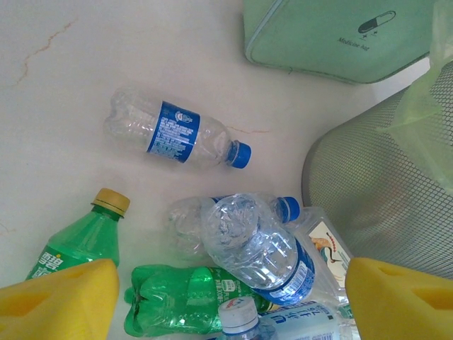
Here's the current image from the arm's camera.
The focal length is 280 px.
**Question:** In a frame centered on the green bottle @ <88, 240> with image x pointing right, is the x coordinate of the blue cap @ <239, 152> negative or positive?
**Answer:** positive

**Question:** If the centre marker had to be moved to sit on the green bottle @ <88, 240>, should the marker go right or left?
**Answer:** left

